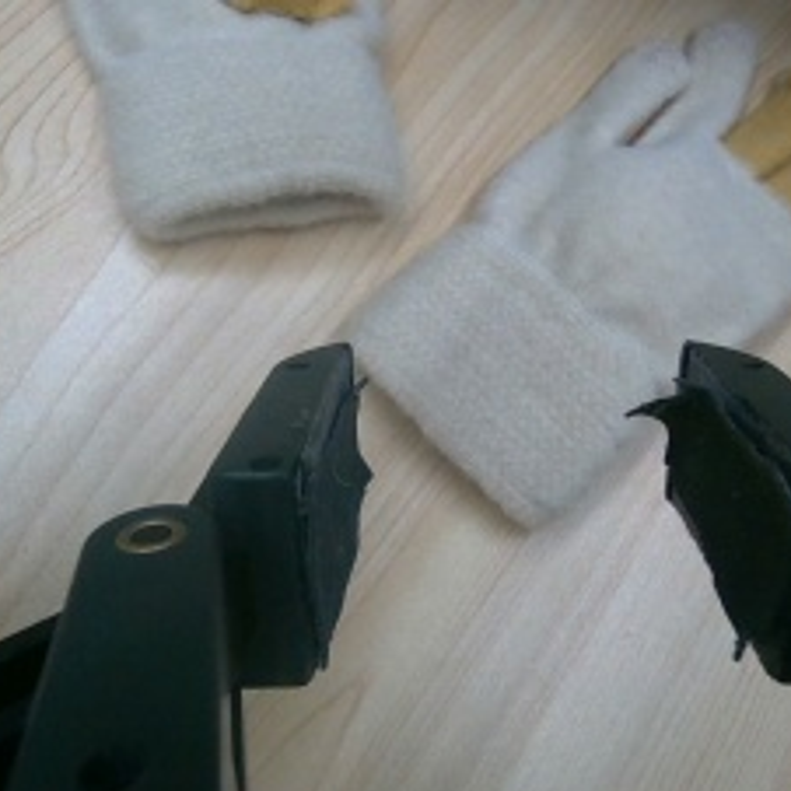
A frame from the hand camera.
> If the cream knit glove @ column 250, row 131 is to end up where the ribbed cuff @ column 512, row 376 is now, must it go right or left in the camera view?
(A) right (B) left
A
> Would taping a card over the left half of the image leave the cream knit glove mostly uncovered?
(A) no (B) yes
A
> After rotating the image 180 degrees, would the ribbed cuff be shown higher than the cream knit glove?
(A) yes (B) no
A
